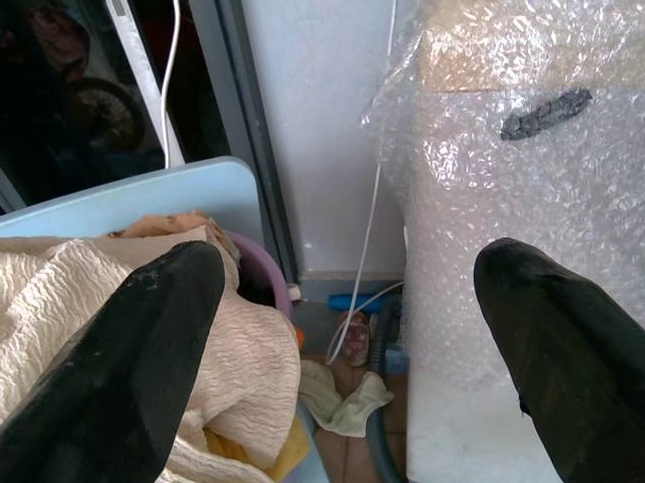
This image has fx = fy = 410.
[INFO] point (78,257) camera range (metres): 0.274
[INFO] camera depth of point (515,49) (metres): 0.253
[INFO] more distant of point (281,239) / point (163,316): point (281,239)
[INFO] point (60,305) distance from point (281,239) (metres): 0.769
